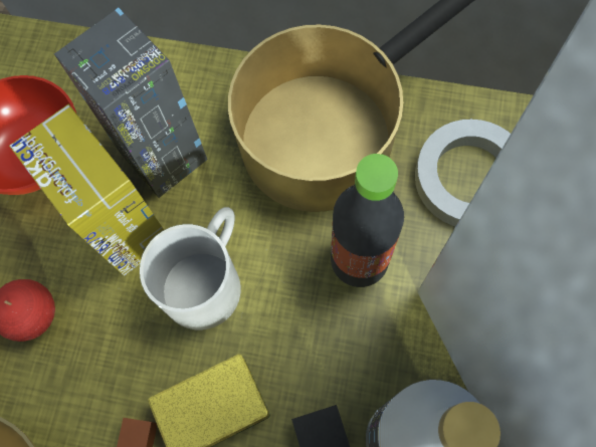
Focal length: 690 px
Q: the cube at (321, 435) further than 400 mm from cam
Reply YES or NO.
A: YES
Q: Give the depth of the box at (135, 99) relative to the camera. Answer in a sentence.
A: The camera is 570 mm from the box at (135, 99).
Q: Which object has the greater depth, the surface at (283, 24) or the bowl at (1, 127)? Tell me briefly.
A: The surface at (283, 24), I'd say.
